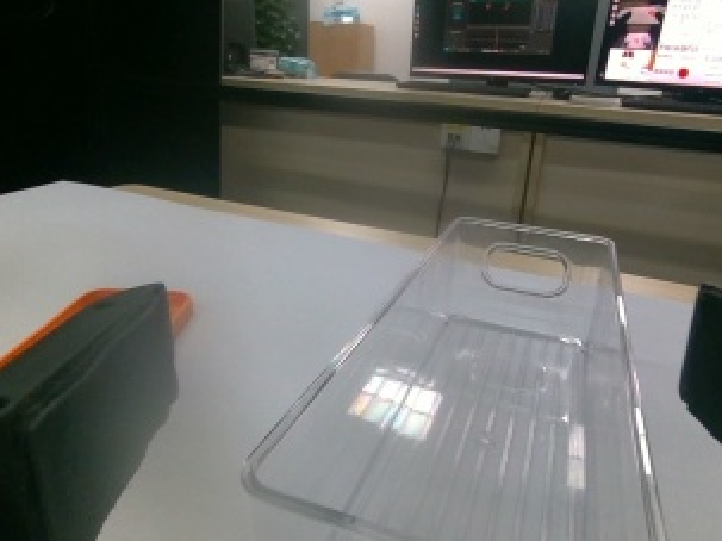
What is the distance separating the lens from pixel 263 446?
5.47 inches

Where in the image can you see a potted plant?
[277, 17]

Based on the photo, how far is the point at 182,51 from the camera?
1.35 metres

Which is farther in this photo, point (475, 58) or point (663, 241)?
point (475, 58)

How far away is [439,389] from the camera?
28.7 centimetres

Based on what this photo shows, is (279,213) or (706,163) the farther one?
(706,163)

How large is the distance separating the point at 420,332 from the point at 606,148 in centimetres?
127.3

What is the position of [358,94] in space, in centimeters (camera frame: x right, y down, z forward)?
(-0.5, -47.1, 137.5)

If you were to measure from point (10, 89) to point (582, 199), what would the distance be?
1.51m

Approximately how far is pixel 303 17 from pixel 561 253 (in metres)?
2.79

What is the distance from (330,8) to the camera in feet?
9.21

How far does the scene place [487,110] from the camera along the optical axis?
1373mm

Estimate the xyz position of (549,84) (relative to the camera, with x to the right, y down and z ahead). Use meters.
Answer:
(0.625, -0.616, 1.681)

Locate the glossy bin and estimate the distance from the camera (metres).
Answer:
(496, 408), 0.274 metres

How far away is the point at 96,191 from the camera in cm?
62.1

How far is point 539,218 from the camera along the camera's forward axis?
1.50 meters

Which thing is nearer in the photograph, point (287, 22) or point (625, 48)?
point (625, 48)

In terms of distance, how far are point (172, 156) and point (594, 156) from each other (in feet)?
3.86

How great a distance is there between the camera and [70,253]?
44.8 centimetres
